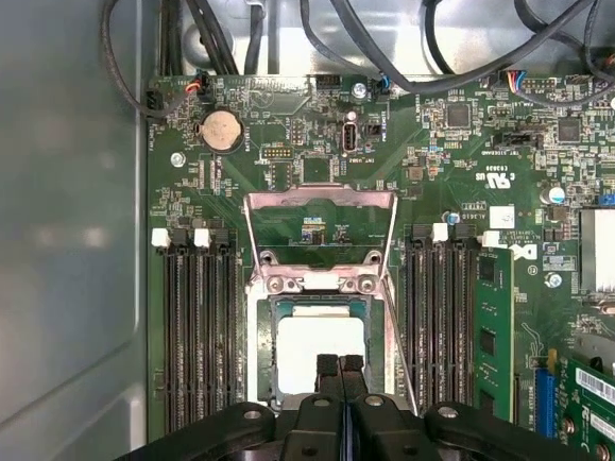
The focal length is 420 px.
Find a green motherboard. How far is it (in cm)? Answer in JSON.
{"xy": [492, 173], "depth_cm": 21.8}
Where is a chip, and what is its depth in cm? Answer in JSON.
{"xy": [457, 111], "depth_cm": 21.9}
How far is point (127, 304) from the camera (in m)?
0.202
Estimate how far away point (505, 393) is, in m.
0.187
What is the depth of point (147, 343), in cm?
21.8
